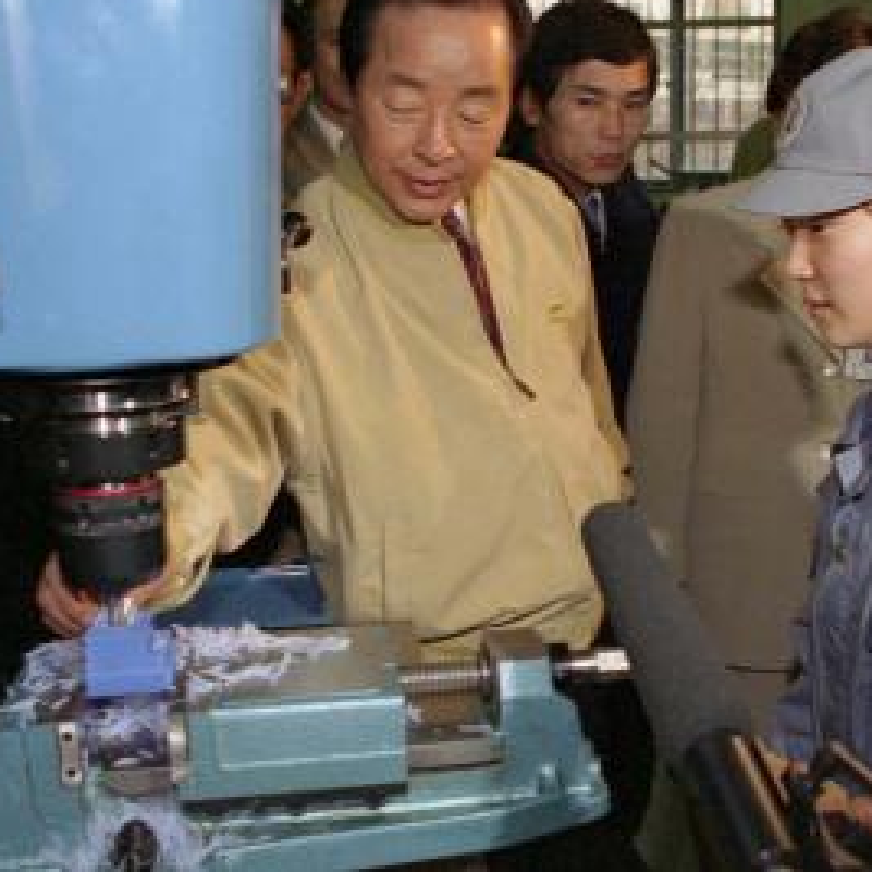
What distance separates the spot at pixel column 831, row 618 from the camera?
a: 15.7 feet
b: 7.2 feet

b: 7.2 feet

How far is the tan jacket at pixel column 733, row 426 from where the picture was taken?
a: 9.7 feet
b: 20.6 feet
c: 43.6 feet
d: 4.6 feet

a: 9.7 feet

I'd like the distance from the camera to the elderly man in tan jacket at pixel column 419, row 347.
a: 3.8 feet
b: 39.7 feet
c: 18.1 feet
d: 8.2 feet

d: 8.2 feet

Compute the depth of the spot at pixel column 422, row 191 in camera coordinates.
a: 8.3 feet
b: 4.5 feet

a: 8.3 feet

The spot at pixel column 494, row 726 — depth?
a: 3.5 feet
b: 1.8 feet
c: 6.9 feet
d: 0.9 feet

c: 6.9 feet

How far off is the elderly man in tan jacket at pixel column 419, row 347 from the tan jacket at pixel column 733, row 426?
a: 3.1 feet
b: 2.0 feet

b: 2.0 feet

